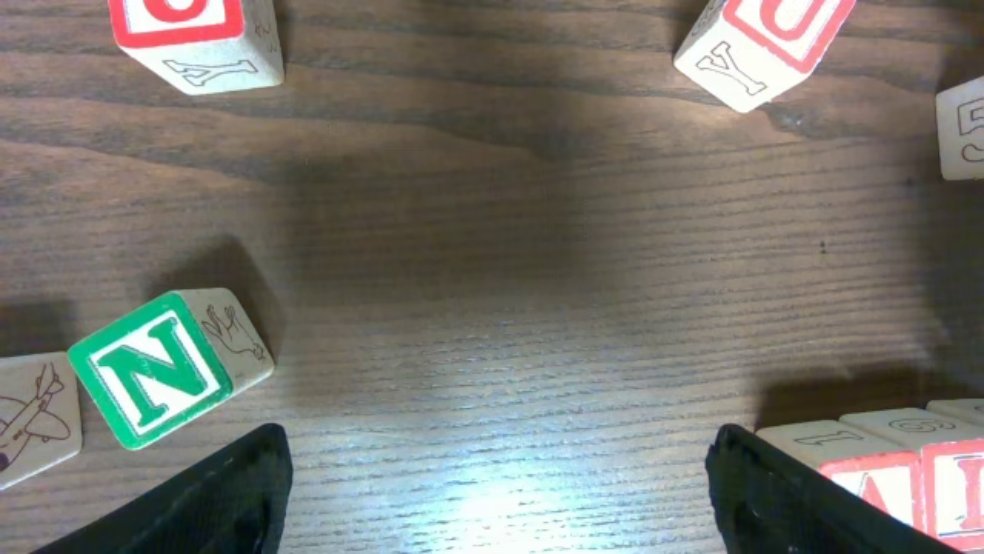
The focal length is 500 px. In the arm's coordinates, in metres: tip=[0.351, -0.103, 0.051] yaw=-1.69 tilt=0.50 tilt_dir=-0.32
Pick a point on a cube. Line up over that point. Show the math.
Cube: at (39, 390)
Spot straight below the gripper: (470, 393)
Gap right in the picture ≈ -0.115 m
Gap up in the picture ≈ 0.005 m
Picture right, in the arm's axes = (cos(yaw), sin(yaw)) = (cos(-1.69), sin(-1.69)) = (-0.119, -0.993)
Picture up, in the arm's axes = (-sin(yaw), cos(yaw)) = (0.993, -0.119)
Move = gap right × picture right + gap up × picture up = -0.115 × (-0.119, -0.993) + 0.005 × (0.993, -0.119) = (0.019, 0.114) m
Target = tip + move = (0.351, -0.103) + (0.019, 0.114) = (0.370, 0.011) m
Distance to move = √(0.019² + 0.114²) = 0.116 m
Lined up already (within 0.02 m)? 0.116 ≥ 0.02, so no
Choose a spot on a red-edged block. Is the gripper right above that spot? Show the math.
Red-edged block: at (869, 463)
Spot straight below the gripper: (470, 393)
Gap right in the picture ≈ 0.106 m
Gap up in the picture ≈ -0.014 m
Picture right, in the arm's axes = (cos(yaw), sin(yaw)) = (cos(-1.69), sin(-1.69)) = (-0.119, -0.993)
Picture up, in the arm's axes = (-sin(yaw), cos(yaw)) = (0.993, -0.119)
Move = gap right × picture right + gap up × picture up = 0.106 × (-0.119, -0.993) + (-0.014) × (0.993, -0.119) = (-0.027, -0.104) m
Target = tip + move = (0.351, -0.103) + (-0.027, -0.104) = (0.324, -0.207) m
Distance to move = √((-0.027)² + (-0.104)²) = 0.107 m
Lined up (within 0.02 m)? 0.107 ≥ 0.02, so no
